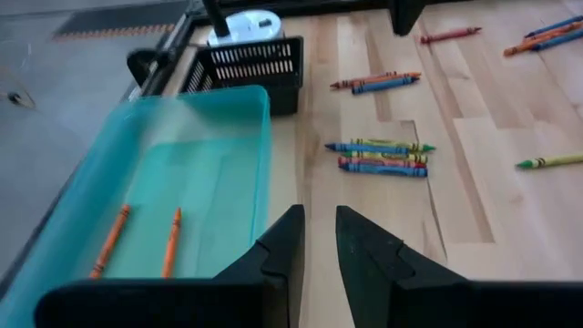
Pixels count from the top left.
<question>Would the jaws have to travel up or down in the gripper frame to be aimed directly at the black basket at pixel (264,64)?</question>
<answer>Up.</answer>
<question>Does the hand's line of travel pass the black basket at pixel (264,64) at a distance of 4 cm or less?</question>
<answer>No.</answer>
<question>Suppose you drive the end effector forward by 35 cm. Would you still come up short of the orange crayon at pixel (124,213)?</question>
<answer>No.</answer>
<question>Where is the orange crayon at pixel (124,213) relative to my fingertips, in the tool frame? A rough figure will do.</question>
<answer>Left by 20 cm, down by 10 cm, forward by 19 cm.</answer>
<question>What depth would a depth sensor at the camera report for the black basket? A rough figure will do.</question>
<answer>43 cm.</answer>
